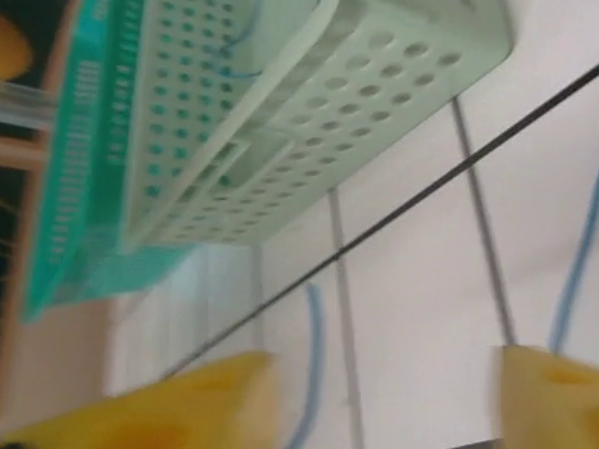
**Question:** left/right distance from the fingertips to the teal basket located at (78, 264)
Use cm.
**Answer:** 21.1 centimetres left, more or less.

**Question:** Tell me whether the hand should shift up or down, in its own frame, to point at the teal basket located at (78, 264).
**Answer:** Move the gripper down.

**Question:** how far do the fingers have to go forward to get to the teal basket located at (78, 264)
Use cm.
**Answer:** Approximately 27.8 centimetres.

